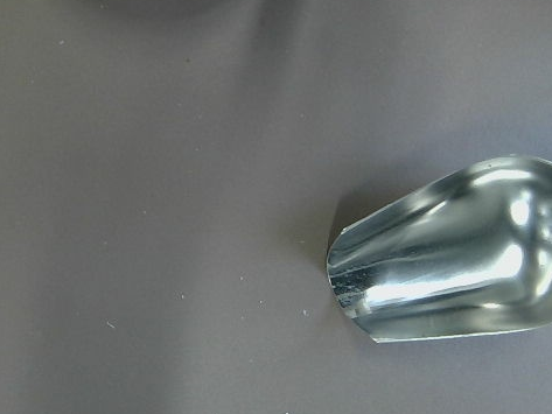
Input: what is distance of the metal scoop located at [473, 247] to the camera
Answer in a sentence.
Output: The depth of the metal scoop located at [473, 247] is 12.7 in.
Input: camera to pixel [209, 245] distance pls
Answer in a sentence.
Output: In camera coordinates, pixel [209, 245] has a depth of 13.0 in.
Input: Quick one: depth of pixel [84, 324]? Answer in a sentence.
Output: Relative to the camera, pixel [84, 324] sits at a depth of 12.8 in.
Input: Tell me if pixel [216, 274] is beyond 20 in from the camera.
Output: No.
